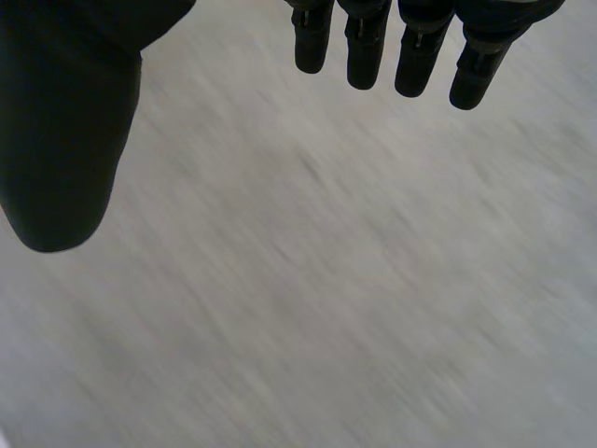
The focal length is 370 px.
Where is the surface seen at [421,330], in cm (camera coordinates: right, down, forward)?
(20.6, 18.0, 60.1)

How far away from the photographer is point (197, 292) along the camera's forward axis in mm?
557

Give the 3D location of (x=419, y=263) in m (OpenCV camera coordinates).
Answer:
(0.209, 0.072, 0.620)

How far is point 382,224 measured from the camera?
0.622 m

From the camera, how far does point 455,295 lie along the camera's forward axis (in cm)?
62.1

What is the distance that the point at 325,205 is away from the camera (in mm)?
611

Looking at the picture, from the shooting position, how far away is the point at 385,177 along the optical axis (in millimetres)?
636

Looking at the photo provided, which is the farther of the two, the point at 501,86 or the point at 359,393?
the point at 501,86

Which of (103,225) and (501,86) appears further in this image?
(501,86)

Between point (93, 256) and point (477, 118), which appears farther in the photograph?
point (477, 118)

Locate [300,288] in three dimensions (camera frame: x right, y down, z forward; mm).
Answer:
(9, 107, 583)

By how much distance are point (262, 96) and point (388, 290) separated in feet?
1.274

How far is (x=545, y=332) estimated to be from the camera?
63.4 centimetres

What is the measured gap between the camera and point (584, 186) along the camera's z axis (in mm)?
692

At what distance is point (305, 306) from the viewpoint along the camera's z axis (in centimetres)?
57.9

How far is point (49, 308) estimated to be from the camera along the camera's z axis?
1.713 ft

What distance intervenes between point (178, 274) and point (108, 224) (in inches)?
5.14

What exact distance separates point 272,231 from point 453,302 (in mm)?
328

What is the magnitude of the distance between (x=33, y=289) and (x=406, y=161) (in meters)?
0.620

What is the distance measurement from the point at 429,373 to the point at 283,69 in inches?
22.32

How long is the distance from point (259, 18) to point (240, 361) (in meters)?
0.581
